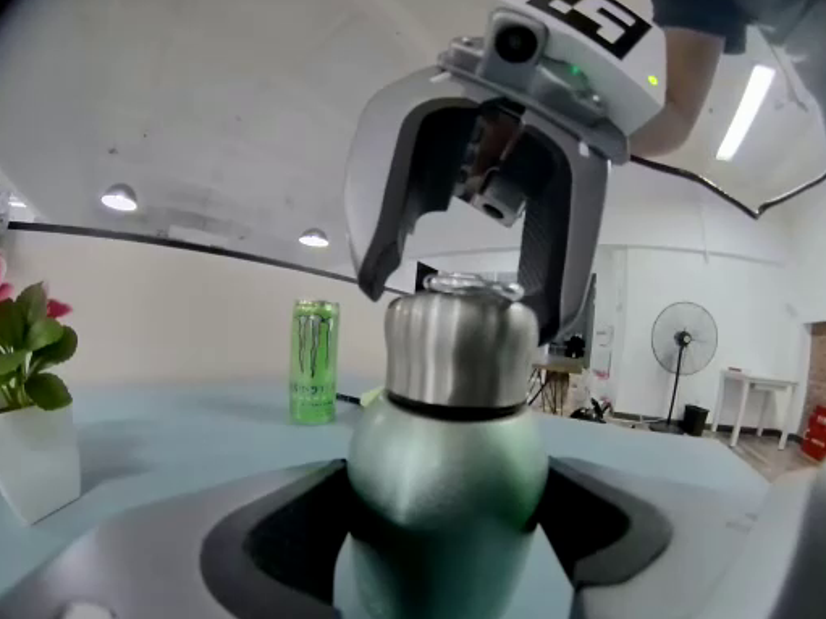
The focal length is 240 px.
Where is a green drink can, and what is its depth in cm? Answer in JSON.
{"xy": [311, 357], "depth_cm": 25.0}
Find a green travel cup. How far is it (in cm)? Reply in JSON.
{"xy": [445, 492], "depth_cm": 7.2}
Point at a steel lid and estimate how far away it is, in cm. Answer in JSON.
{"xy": [458, 351], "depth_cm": 7.6}
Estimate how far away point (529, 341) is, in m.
0.082
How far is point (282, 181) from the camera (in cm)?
348.8
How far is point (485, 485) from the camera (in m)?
0.072
